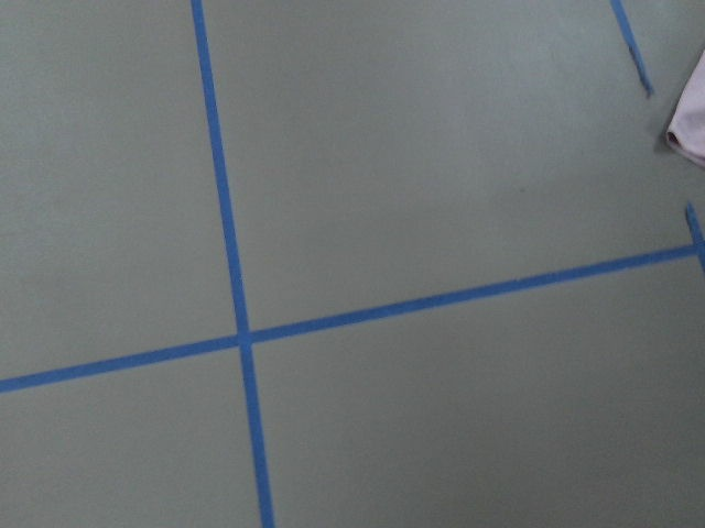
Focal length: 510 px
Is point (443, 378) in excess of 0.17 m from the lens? yes
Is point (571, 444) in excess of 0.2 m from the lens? yes
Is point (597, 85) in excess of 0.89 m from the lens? no
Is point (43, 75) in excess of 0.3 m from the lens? yes
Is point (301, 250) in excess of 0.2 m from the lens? yes
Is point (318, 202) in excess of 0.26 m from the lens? yes
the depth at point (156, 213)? 0.435 m
